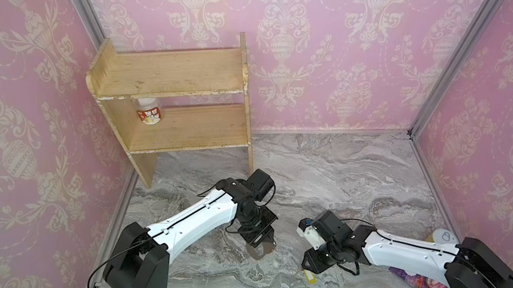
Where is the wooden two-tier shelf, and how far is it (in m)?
(180, 129), 0.955 m
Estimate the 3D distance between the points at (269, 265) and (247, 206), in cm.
34.8
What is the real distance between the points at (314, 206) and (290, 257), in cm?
20.7
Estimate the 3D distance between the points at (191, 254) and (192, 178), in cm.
29.9
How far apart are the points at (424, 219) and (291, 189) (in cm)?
46.2
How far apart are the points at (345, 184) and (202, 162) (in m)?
0.564
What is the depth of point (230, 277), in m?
0.844
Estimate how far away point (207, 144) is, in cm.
90.5
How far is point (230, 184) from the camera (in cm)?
62.0
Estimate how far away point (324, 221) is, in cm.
69.3
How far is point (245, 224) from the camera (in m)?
0.700
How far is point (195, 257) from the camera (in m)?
0.883
